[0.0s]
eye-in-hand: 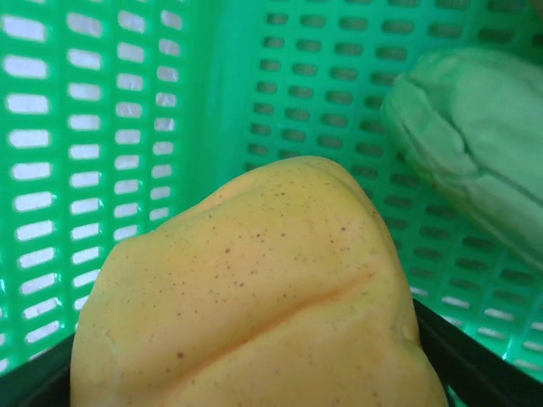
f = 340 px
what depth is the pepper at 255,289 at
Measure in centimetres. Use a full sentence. From where the picture was taken, the pepper at 255,289 is about 6.4 cm away.
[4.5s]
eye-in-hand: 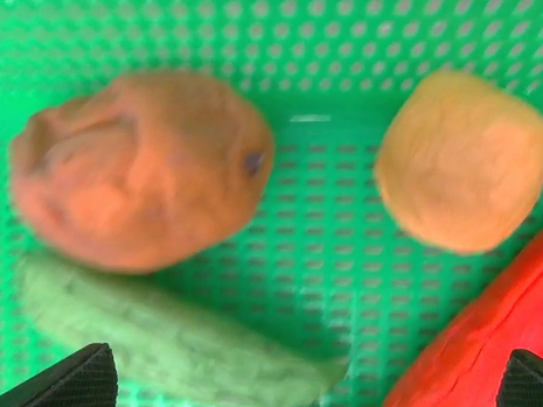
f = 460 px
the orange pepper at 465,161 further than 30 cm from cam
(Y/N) N
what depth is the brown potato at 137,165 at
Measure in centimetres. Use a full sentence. The brown potato at 137,165 lies at roughly 12.9 cm from the camera.
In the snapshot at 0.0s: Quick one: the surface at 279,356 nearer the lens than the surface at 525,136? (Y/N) Y
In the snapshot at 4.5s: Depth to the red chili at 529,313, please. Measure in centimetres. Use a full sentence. Looking through the camera, the red chili at 529,313 is about 14.9 cm away.
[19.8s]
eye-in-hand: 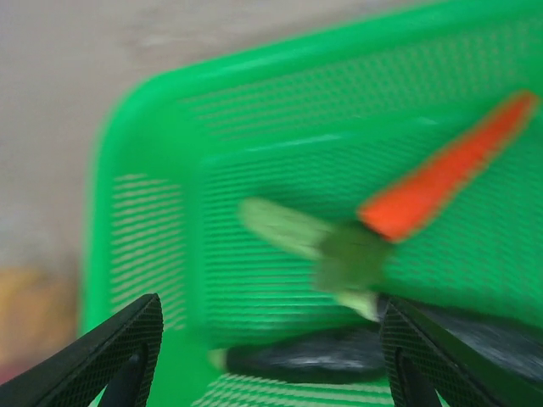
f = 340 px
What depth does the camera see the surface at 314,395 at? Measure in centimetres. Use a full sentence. Measured from the camera, the surface at 314,395 is 24.7 cm away.
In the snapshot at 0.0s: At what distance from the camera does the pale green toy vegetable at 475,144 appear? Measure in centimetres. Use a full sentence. The photo places the pale green toy vegetable at 475,144 at a depth of 8.9 cm.
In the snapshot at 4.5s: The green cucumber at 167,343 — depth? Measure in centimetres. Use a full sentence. The green cucumber at 167,343 is at a depth of 16.0 cm.
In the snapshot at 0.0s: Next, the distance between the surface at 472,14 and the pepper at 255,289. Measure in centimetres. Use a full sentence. As the crow flies, the surface at 472,14 to the pepper at 255,289 is 9.0 cm.
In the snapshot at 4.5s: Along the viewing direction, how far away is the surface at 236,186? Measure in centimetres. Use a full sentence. The camera sees the surface at 236,186 at a depth of 14.2 cm.
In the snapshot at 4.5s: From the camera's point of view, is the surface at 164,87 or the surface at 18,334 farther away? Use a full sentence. Measured from the camera, the farther of the surface at 18,334 and the surface at 164,87 is the surface at 18,334.
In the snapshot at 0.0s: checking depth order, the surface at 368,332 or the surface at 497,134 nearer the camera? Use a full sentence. Weighing the surface at 368,332 against the surface at 497,134 for camera distance, the nearer is the surface at 368,332.
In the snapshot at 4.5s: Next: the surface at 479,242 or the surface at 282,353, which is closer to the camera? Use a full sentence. In the depth comparison of the surface at 479,242 and the surface at 282,353, the closer one is the surface at 479,242.
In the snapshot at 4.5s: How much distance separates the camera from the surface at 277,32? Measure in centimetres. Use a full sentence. The surface at 277,32 has a depth from the camera of 13.3 cm.
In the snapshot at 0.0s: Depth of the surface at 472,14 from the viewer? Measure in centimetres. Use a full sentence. Relative to the camera, the surface at 472,14 sits at a depth of 8.8 cm.
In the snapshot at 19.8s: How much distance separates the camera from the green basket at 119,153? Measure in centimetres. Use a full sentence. From the lens, the green basket at 119,153 is about 26.6 cm away.
